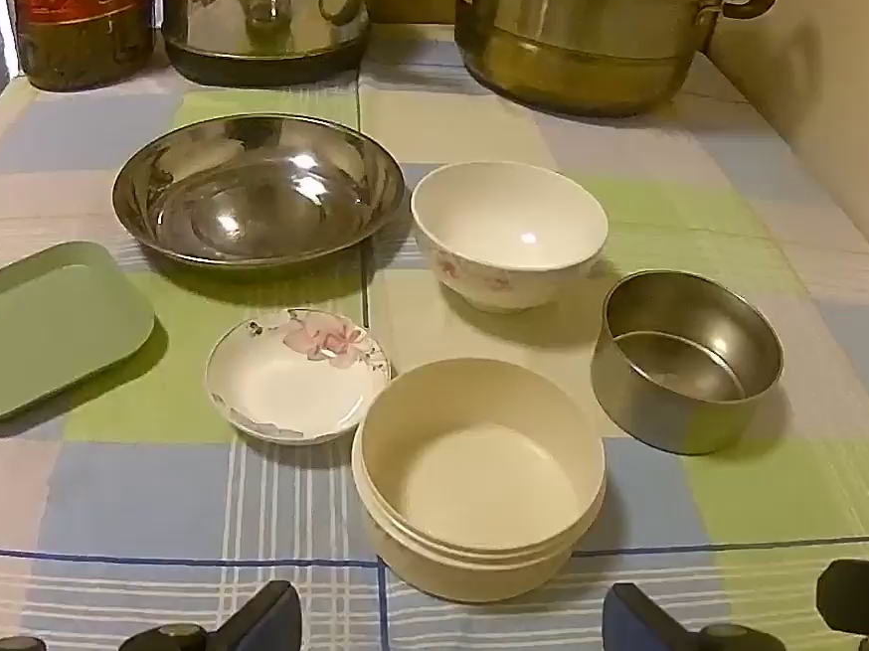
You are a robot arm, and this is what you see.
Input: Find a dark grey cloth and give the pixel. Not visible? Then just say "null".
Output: null
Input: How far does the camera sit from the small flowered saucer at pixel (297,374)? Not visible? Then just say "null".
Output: 0.420 metres.
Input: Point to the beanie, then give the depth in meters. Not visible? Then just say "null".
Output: null
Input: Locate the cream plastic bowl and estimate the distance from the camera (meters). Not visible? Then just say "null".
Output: (478,478), 0.368 metres
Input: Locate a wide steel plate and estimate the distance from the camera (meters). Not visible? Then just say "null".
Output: (258,192), 0.533 metres
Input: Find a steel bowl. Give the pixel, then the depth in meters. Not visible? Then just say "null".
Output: (690,361), 0.452 metres
